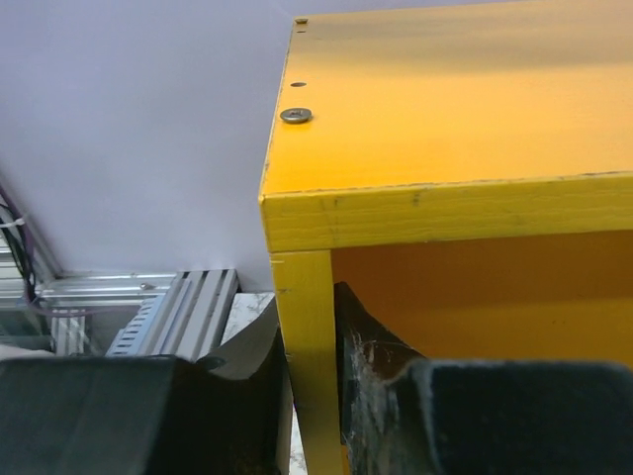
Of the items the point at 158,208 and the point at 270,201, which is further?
the point at 158,208

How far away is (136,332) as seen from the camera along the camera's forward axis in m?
0.500

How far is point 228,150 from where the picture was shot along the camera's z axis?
477 mm

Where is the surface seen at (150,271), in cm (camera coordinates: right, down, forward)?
(-26.4, 4.6, 60.2)

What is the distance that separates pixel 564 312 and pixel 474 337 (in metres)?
0.048

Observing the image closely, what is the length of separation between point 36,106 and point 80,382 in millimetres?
556

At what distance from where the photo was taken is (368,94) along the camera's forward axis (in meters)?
0.104

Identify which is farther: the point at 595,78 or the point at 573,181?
the point at 595,78

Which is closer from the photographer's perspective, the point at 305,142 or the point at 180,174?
the point at 305,142

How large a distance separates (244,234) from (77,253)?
0.269 metres

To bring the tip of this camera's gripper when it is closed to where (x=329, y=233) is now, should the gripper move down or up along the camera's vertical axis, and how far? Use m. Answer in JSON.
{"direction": "up", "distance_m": 0.020}

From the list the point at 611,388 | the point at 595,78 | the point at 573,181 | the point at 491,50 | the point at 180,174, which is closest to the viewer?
the point at 611,388

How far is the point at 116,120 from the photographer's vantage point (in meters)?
0.460

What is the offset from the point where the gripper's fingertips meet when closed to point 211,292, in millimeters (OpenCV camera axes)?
(-155, 53, 403)

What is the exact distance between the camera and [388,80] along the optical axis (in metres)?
0.110

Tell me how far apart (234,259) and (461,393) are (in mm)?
567

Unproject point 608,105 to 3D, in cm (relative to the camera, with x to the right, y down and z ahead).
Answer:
(6.7, -3.2, 8.9)

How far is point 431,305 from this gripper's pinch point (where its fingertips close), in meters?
0.078

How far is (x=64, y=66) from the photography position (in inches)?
16.79

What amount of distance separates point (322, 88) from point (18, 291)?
66.4 centimetres

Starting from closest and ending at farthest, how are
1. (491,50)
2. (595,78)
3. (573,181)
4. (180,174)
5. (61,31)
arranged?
(573,181)
(595,78)
(491,50)
(61,31)
(180,174)

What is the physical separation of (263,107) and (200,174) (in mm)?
125

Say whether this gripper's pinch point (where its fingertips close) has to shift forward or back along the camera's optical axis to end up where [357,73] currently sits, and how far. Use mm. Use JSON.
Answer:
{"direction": "back", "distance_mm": 32}

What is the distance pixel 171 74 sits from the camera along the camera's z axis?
1.397 feet

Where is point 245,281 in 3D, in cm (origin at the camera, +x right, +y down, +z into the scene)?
(-11.6, 6.1, 60.5)

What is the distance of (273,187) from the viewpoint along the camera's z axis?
0.236 ft

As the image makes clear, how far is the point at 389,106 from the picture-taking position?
0.314ft
